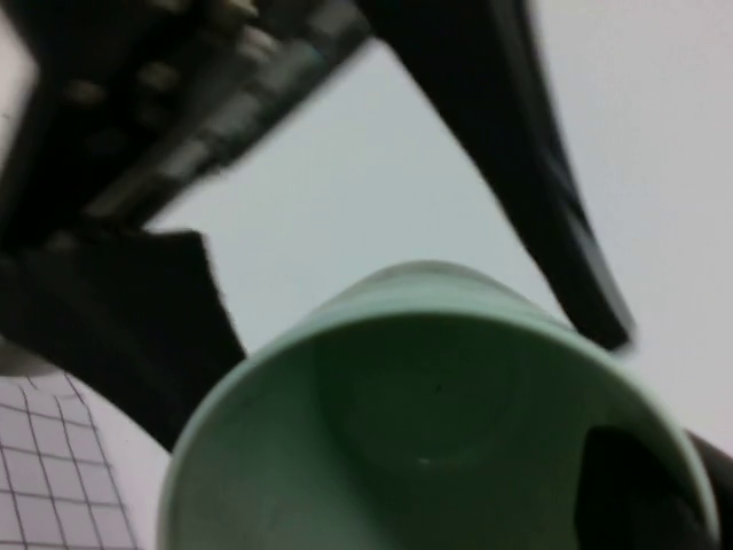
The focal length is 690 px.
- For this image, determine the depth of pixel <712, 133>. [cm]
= 51
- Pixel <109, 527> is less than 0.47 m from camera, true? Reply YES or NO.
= NO
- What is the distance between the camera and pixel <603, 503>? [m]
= 0.10
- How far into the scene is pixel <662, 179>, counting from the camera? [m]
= 0.51
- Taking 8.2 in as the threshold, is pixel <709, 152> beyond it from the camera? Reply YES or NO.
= YES
